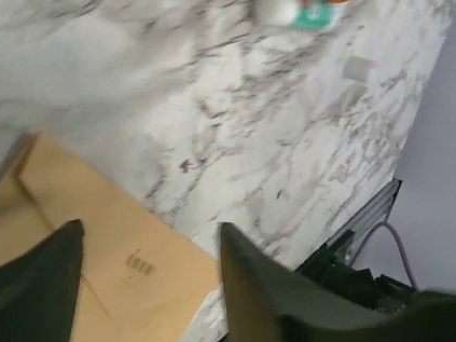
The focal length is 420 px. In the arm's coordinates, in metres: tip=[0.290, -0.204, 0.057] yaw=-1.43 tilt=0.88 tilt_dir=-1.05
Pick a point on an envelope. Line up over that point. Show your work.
Envelope: pixel (148, 279)
Where the gripper would land: (70, 182)
Error right in the image ~ 0.042 m
Error up in the image ~ -0.091 m
Image right, in the arm's axes = (cos(yaw), sin(yaw)) = (cos(-1.43), sin(-1.43)) = (0.140, -0.990)
Image up, in the arm's axes = (-sin(yaw), cos(yaw)) = (0.990, 0.140)
Move = error right * image right + error up * image up = 0.042 * (0.140, -0.990) + (-0.091) * (0.990, 0.140) = (-0.084, -0.054) m
Goal = tip + move = (0.290, -0.204) + (-0.084, -0.054) = (0.206, -0.258) m
Distance to move = sqrt((-0.084)**2 + (-0.054)**2) = 0.100 m
Already lined up (within 0.02 m)? 0.100 >= 0.02, so no
